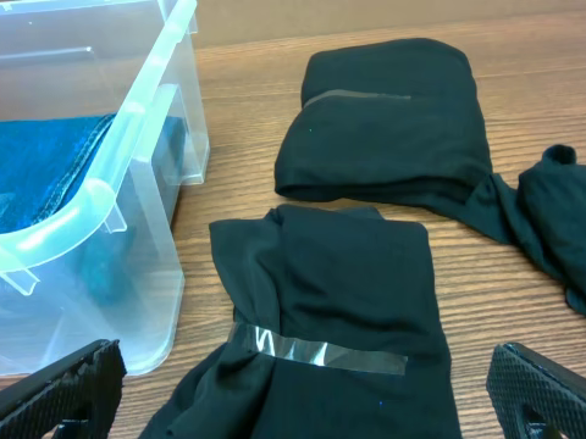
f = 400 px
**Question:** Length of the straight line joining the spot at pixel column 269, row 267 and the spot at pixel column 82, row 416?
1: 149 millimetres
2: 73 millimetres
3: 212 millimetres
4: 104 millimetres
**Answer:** 1

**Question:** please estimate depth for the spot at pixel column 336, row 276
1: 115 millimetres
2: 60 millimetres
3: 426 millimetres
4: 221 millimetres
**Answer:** 4

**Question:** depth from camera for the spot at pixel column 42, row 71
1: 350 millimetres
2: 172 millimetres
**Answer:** 1

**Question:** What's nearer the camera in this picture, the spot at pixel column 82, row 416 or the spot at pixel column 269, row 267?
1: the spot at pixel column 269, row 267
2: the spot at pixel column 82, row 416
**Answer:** 2

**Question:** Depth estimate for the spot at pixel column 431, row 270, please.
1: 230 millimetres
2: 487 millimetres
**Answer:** 1

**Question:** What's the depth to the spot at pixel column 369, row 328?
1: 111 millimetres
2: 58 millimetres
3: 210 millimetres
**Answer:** 3

